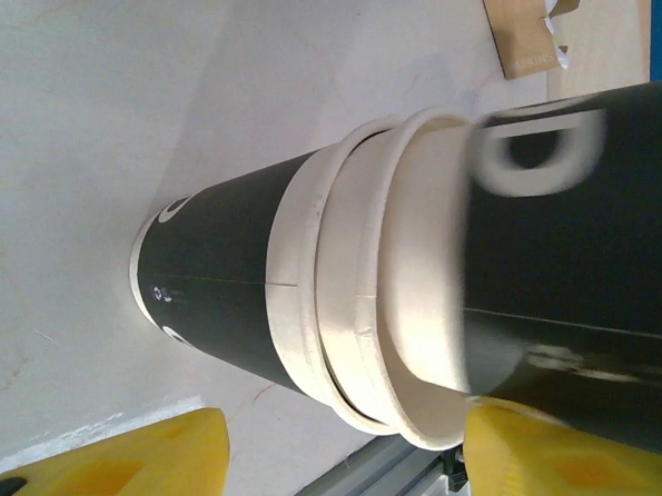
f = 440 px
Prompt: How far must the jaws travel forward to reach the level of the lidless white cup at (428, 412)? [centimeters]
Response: Approximately 0.8 centimeters.

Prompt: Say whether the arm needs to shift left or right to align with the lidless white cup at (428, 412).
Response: Right for the lidless white cup at (428, 412).

